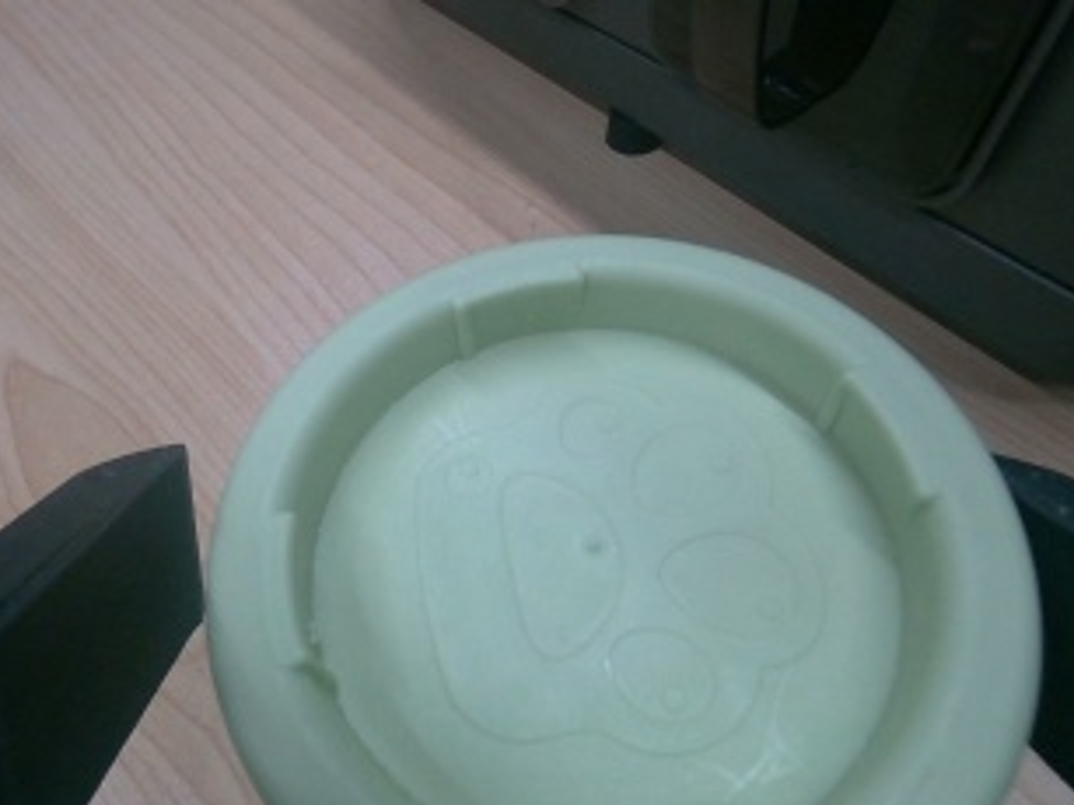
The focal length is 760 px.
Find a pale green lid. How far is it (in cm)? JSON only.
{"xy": [624, 600], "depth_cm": 7.8}
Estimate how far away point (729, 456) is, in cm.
8.7
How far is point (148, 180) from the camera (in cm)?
23.1
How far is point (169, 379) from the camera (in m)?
0.18
